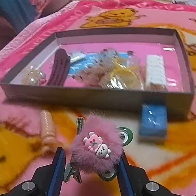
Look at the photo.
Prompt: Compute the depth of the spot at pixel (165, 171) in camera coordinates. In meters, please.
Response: about 0.154 meters

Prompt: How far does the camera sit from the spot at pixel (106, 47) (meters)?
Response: about 0.380 meters

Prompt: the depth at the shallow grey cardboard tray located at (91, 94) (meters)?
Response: about 0.218 meters

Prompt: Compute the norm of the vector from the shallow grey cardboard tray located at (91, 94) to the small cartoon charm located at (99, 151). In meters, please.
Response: about 0.124 meters

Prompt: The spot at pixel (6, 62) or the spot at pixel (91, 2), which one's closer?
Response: the spot at pixel (6, 62)

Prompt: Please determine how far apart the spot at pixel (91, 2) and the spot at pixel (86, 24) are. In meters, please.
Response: about 0.240 meters

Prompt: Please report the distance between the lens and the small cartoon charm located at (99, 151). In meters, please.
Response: about 0.100 meters

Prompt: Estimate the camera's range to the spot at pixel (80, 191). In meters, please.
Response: about 0.150 meters

